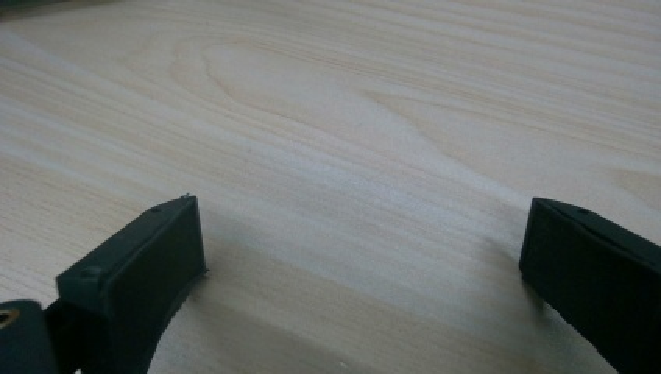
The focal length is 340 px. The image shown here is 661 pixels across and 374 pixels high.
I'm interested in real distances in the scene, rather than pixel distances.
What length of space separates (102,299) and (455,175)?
99 mm

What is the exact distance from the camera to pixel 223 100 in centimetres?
12.8

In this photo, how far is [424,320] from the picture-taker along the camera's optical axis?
9.1cm

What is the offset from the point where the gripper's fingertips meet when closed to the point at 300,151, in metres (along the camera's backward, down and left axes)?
(-0.004, -0.018, 0.019)

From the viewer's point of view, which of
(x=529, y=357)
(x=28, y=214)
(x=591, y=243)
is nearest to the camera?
(x=591, y=243)

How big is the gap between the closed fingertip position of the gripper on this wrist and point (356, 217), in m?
0.008

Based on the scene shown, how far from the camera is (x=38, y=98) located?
0.13m

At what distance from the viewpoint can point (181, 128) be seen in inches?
4.81

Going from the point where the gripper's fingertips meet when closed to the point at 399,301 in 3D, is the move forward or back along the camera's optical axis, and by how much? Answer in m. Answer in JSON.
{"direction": "back", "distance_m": 0.019}

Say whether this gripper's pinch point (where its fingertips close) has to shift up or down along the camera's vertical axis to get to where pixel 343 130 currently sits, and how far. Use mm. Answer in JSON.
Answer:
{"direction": "up", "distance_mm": 27}

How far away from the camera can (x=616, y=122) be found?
121mm

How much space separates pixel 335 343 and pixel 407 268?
0.094 ft

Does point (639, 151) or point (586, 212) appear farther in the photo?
point (639, 151)

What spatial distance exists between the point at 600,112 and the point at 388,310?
10.7cm

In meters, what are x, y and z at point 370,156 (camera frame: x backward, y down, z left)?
(-0.115, -0.010, -0.014)

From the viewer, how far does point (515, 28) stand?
14.5 centimetres

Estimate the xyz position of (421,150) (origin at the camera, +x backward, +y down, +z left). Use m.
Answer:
(-0.116, -0.012, -0.031)

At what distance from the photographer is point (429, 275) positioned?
0.317 ft

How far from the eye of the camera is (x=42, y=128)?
12.3 centimetres

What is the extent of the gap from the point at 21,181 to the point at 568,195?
0.18 meters

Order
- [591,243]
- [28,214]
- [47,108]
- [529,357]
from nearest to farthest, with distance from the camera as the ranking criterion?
[591,243]
[529,357]
[28,214]
[47,108]

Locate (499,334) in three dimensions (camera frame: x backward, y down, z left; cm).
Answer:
(-8.9, 3.9, -4.5)

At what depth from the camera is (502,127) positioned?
12.0 centimetres

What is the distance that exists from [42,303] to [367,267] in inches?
3.60

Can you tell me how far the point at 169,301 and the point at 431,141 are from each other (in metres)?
0.09

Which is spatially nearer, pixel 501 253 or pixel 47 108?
pixel 501 253

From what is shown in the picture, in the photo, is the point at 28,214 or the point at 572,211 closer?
the point at 572,211
